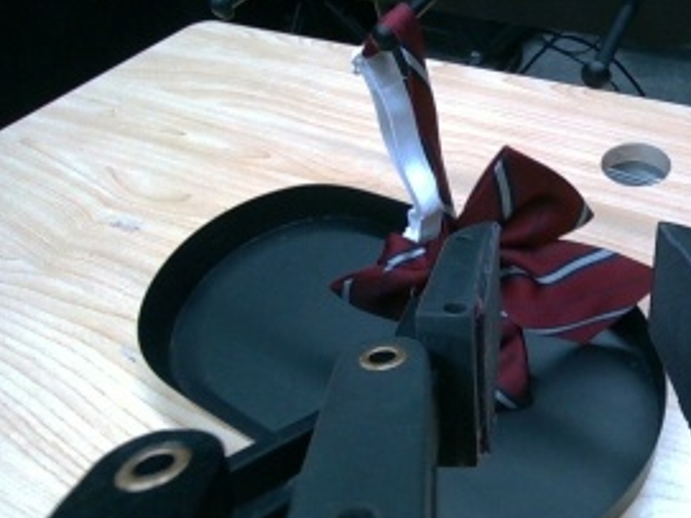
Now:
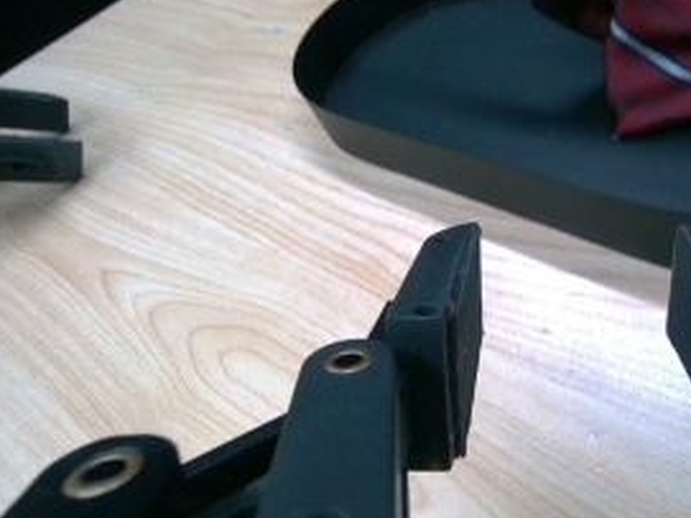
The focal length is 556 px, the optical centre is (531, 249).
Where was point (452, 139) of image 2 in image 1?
[282, 397]
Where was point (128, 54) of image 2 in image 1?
out of view
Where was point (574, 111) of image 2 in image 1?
hidden
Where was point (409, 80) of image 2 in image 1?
[252, 318]
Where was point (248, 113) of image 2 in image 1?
[93, 334]
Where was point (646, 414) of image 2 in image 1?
out of view
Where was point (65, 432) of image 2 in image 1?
out of view
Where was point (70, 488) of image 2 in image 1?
on the gripper
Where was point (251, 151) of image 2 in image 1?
[91, 384]
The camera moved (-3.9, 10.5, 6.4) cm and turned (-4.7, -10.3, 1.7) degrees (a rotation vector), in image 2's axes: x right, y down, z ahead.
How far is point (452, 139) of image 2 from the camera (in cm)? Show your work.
In image 1: (282, 397)
Lens distortion: small
Corrected for the turn = (282, 397) rotated by (4.7, 10.3, -1.7) degrees = (401, 347)
Shift in y = 347 − 139 = 208 px
Pixels from centre = 347 − 249 = 98 px
Depth = (focal length × move down − pixels from centre × move ahead) ÷ shift = (556 × 10.5 − 98 × 6.4) ÷ 208 = (5838 − 627.2) ÷ 208 = 5210.8 ÷ 208 = 25.1 cm
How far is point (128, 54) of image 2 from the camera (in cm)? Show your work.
In image 1: out of view, so can't triangulate
Depth ≈ 40.5 cm
